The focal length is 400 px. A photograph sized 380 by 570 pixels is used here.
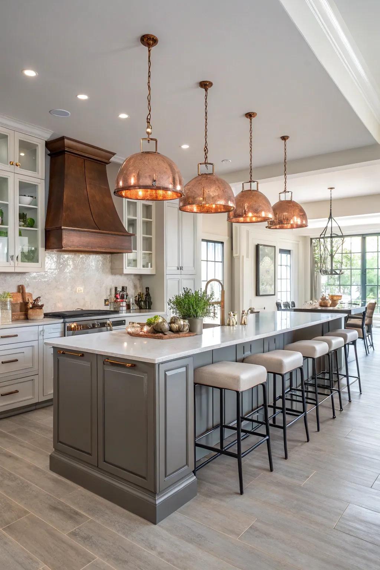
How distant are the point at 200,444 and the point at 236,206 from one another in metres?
2.05

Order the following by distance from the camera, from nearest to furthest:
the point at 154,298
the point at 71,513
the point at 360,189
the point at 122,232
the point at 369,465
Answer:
the point at 71,513 → the point at 369,465 → the point at 122,232 → the point at 154,298 → the point at 360,189

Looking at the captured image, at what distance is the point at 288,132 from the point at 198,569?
161 inches

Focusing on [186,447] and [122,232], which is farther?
[122,232]

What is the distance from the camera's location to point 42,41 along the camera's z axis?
2.74 m

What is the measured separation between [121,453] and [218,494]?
0.68m

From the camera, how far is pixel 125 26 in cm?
259

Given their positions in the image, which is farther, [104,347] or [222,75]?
[222,75]

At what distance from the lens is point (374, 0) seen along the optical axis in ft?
9.04

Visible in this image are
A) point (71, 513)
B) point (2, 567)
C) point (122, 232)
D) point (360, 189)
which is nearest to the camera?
point (2, 567)

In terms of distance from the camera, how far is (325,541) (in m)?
2.05

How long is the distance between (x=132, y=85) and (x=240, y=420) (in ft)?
9.19

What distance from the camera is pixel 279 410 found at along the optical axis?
4.14 metres

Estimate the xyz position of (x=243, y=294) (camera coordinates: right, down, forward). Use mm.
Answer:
(1202, 212, 8875)

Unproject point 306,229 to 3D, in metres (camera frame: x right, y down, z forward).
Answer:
(3.30, -1.57, 11.20)

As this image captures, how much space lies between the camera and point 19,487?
2.61 m

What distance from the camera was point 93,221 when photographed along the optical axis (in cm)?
479

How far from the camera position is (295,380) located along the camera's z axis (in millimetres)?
4414

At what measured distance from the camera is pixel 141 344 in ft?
8.75

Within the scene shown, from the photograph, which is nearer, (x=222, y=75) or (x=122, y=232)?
(x=222, y=75)

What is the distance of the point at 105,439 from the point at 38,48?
8.99 ft

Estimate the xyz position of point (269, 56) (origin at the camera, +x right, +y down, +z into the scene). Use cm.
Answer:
(59, -170, 296)

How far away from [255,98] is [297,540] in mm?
3410
